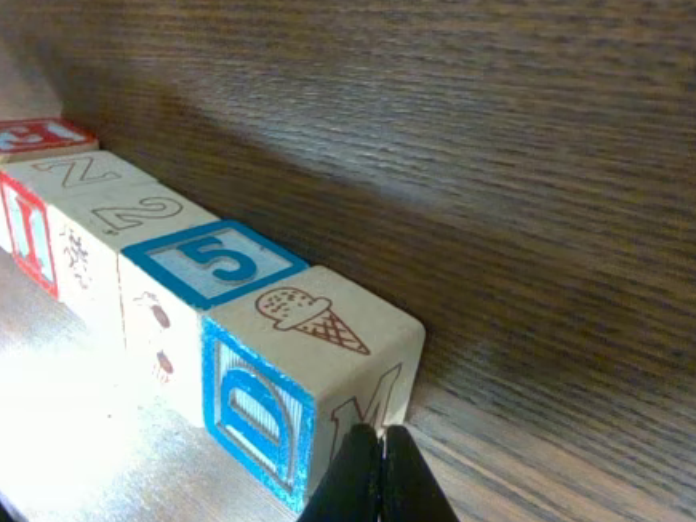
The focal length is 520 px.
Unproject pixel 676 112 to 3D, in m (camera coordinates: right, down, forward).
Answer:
(0.042, -0.019, 0.064)

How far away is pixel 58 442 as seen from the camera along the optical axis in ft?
0.995

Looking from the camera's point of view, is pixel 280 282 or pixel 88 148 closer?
pixel 280 282

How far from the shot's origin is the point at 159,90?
13.7 centimetres

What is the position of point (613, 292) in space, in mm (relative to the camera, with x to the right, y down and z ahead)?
(40, 5, 75)

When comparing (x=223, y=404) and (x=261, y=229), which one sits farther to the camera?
(x=261, y=229)

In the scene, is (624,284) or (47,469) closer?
(624,284)

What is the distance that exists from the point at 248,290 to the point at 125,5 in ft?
0.285

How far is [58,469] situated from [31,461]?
0.060m

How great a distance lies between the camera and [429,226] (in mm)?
94

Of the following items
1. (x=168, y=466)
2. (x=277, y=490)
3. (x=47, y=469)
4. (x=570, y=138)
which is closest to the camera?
(x=570, y=138)

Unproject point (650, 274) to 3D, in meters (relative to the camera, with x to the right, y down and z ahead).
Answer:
(0.043, 0.002, 0.071)

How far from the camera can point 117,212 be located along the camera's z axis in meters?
0.127

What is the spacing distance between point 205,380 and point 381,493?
4.2 centimetres

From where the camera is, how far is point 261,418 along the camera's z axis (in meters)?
0.092

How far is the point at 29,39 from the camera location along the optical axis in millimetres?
177

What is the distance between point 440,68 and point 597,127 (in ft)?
0.088

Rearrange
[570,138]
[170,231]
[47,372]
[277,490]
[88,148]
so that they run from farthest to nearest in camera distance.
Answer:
1. [47,372]
2. [88,148]
3. [170,231]
4. [277,490]
5. [570,138]

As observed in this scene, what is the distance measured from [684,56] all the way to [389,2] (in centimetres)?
4.6

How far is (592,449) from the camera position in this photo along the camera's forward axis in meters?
0.085

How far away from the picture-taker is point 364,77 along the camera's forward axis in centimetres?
9.4

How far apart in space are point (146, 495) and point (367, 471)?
0.652 feet

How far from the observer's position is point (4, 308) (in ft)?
0.963
